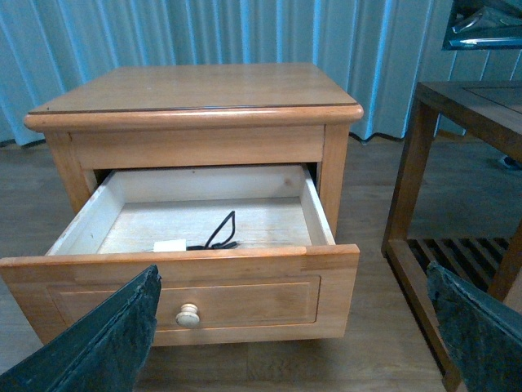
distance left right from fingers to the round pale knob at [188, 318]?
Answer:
Close to 0.086 metres to the left.
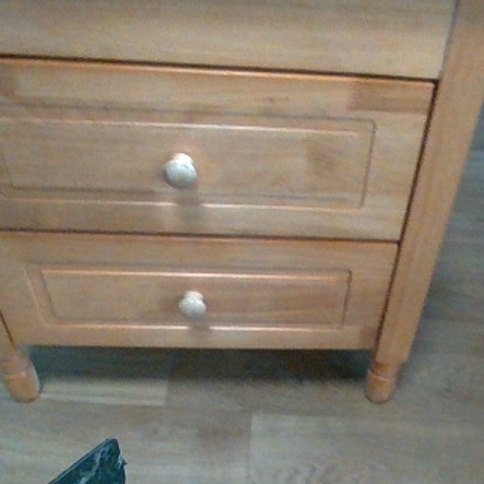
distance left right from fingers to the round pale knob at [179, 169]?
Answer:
Close to 0.108 metres to the left.
